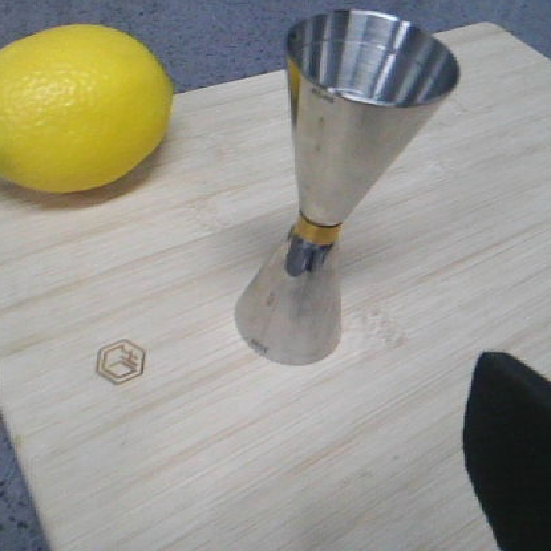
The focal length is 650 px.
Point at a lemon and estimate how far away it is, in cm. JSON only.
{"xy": [65, 109], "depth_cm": 24.3}
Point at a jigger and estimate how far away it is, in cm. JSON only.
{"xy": [368, 76], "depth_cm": 18.8}
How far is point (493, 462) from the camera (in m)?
0.109
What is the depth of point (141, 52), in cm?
26.8
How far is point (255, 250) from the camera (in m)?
0.276
